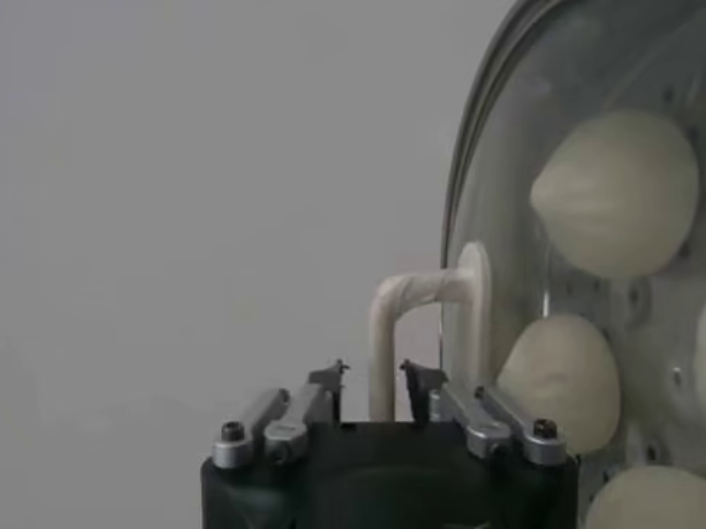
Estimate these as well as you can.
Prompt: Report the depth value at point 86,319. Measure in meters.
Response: 0.470

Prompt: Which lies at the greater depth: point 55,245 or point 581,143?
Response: point 55,245

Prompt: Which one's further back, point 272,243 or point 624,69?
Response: point 272,243

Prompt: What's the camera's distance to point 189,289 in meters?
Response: 0.488

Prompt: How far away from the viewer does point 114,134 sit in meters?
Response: 0.500

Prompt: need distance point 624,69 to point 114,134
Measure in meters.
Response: 0.476

